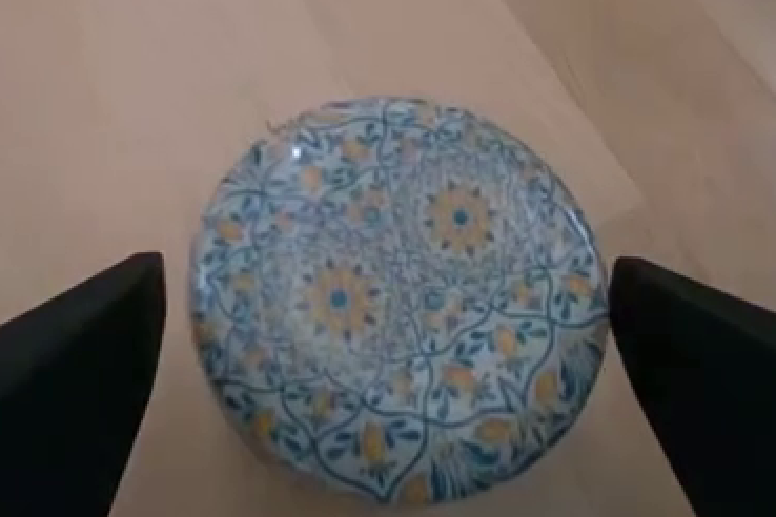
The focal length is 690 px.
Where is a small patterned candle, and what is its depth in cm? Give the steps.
Pixel: (394, 297)
Endpoints: (192, 300), (606, 300)
Apparent span = 606 - 192 = 414 px
Physical span ≈ 6.3 cm
Depth = focal length × physical span / apparent span = 690 × 6.3 / 414 = 10.5 cm
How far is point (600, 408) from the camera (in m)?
0.133
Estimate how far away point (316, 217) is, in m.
0.106
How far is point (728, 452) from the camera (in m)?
0.080
